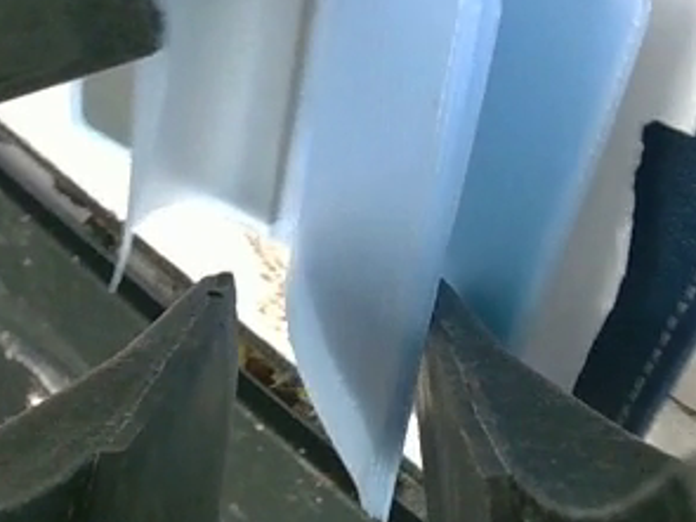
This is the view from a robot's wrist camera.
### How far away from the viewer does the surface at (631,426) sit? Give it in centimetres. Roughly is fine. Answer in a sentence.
The z-distance from the camera to the surface at (631,426) is 14 cm.

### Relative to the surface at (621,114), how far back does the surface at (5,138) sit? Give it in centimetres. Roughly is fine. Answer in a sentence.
The distance from the camera to the surface at (5,138) exceeds that to the surface at (621,114) by 17 cm.

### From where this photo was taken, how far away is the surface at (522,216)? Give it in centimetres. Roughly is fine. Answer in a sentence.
Measured from the camera, the surface at (522,216) is 13 cm away.

